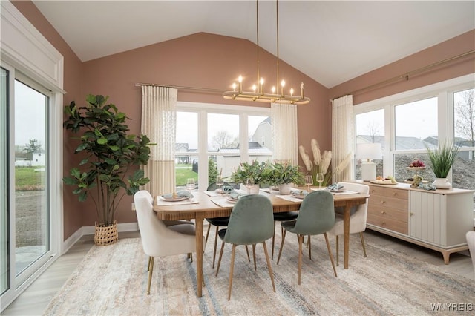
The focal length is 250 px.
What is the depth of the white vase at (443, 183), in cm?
296.7
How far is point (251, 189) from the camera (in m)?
2.630
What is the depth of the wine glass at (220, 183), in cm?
278.3
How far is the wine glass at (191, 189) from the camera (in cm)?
257.0
